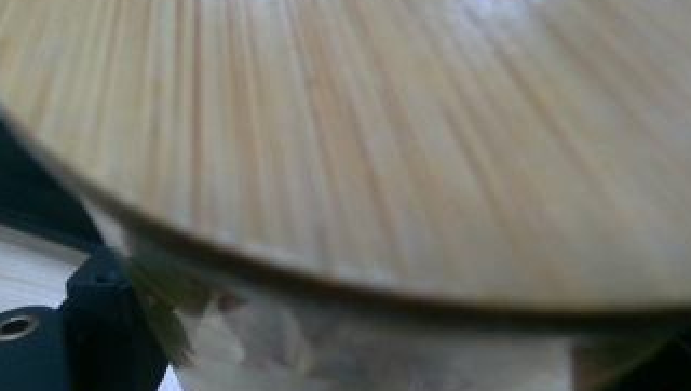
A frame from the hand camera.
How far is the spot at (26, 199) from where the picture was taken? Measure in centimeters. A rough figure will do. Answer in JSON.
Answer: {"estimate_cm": 21}
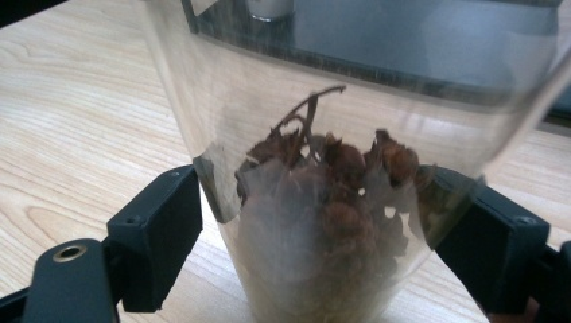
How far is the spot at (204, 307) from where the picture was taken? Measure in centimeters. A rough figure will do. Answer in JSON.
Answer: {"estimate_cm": 13}
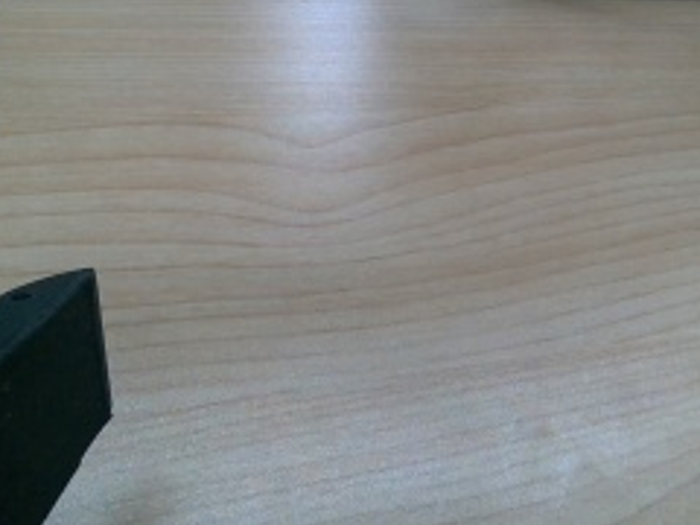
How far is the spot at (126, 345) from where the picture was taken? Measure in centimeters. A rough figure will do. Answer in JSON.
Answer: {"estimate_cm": 13}
